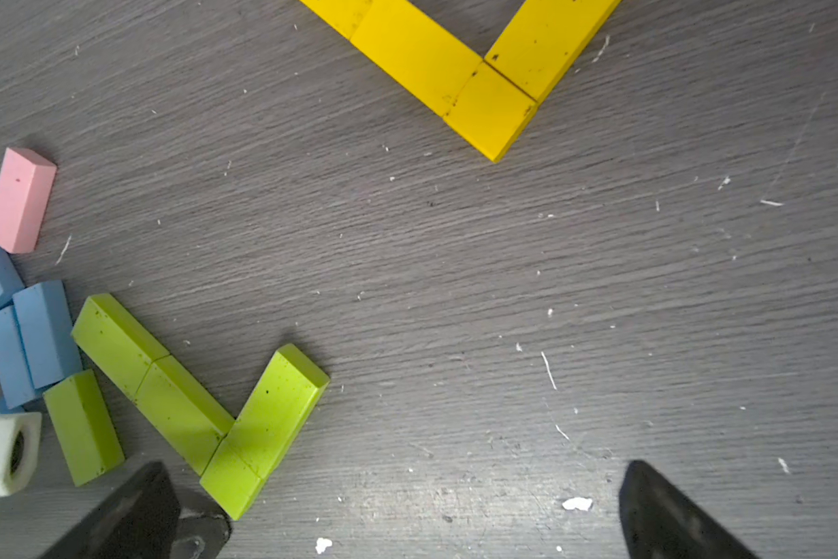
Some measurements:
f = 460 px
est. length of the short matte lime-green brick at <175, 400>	6.0 cm
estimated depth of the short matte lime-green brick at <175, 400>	26.4 cm
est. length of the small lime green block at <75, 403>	6.1 cm
